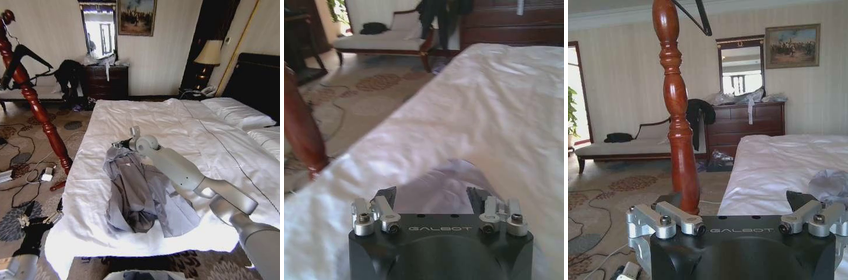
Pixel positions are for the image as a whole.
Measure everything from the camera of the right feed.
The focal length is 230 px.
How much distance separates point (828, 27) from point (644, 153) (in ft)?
10.840

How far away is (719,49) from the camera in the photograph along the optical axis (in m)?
3.611

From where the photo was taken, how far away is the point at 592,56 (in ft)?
13.302

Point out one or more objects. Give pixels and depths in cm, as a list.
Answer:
- bed (797, 154): 119.6 cm

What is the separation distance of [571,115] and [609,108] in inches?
72.14

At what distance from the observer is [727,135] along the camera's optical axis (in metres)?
3.368

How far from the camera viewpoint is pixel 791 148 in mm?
1367

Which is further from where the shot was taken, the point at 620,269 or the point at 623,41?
the point at 623,41

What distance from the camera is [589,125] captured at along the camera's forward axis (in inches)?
168.02

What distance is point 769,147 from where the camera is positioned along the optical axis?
4.582 ft

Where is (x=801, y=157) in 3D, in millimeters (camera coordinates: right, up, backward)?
(468, -89, -1116)

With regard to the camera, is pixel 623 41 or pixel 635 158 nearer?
pixel 635 158

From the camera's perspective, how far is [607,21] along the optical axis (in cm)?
390.6

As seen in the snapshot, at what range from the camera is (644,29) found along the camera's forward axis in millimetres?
3823

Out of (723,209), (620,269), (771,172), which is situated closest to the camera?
(723,209)

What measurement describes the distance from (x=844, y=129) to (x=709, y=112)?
2189 mm

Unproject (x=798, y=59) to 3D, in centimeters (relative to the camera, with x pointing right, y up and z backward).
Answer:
(139.6, 125.1, -347.2)

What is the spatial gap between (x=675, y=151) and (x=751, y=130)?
8.615 ft
